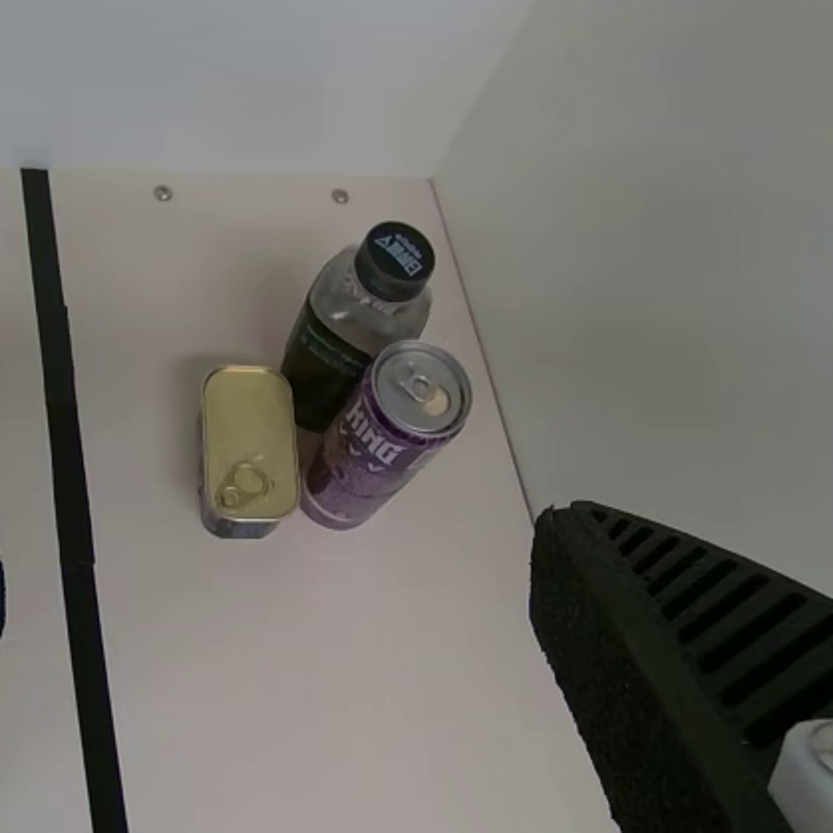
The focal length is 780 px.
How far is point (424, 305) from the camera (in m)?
0.436
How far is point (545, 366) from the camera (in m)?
0.536
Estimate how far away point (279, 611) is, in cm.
48.5
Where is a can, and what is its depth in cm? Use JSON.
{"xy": [408, 408], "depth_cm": 38.7}
